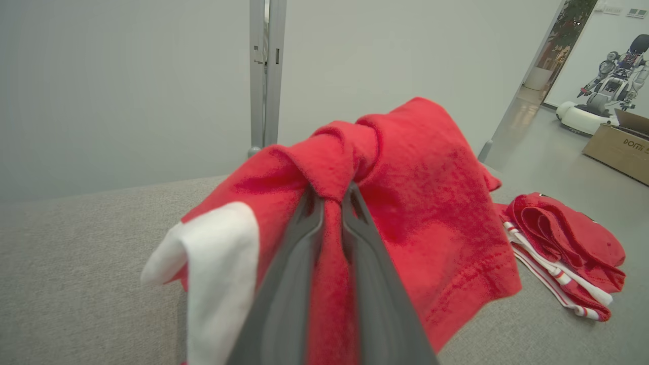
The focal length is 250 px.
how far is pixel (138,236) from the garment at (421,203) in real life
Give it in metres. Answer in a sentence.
The segment joining the garment at (421,203) and pixel (138,236) has a length of 0.271 m.
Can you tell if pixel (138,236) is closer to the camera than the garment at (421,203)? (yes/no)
No.
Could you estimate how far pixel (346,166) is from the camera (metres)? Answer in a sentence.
The z-distance from the camera to pixel (346,166) is 0.090 m.
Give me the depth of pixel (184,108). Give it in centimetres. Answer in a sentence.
The range from the camera to pixel (184,108) is 57.3 cm.
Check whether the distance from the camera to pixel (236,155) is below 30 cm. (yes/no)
No.
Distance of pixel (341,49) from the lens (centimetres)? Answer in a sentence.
Pixel (341,49) lies at roughly 64.7 cm from the camera.
